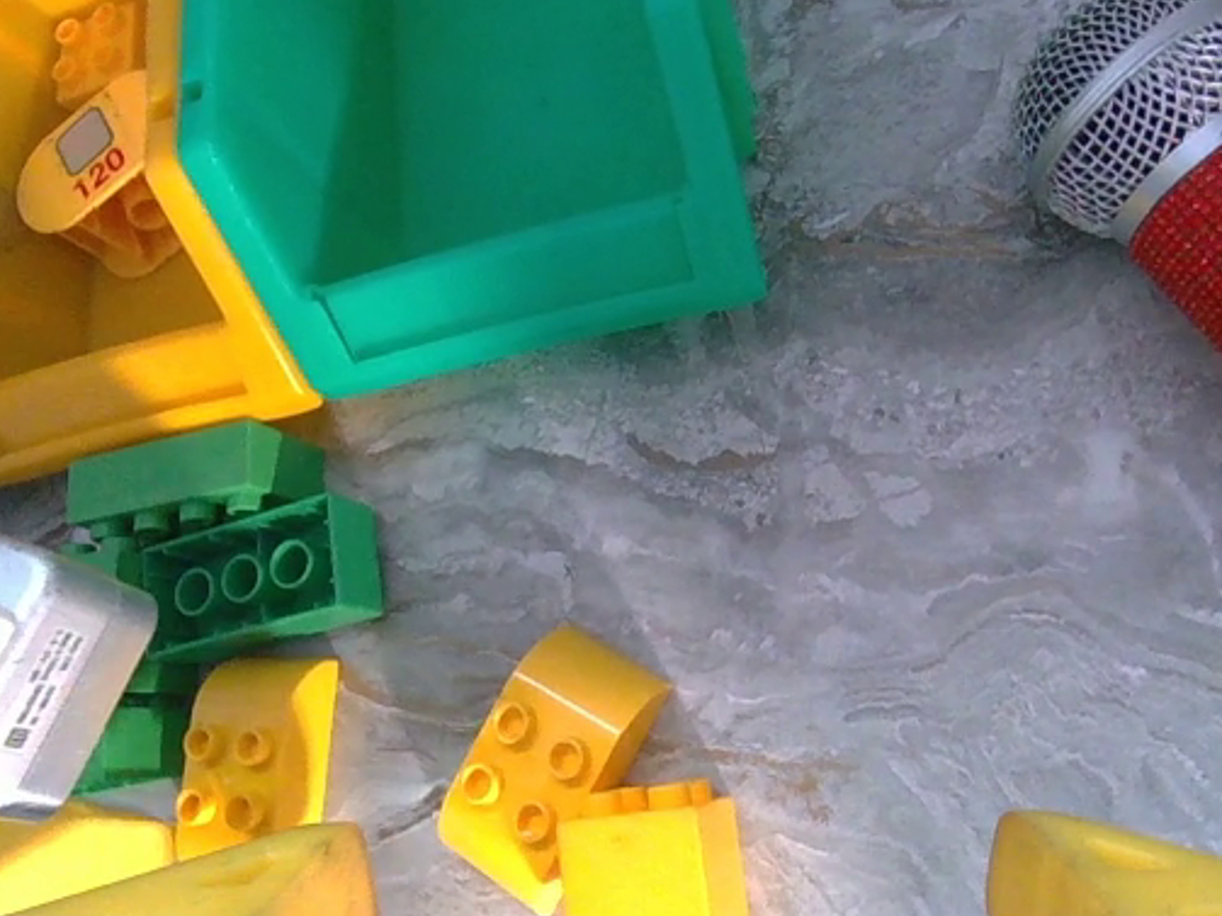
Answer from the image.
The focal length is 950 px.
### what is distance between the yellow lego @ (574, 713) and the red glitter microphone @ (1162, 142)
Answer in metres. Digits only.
0.170

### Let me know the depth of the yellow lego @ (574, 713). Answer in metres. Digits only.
0.220

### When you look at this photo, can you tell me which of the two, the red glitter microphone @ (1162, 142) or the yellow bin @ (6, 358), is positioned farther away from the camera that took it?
yellow bin

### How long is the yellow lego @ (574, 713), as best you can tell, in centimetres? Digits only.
6.0

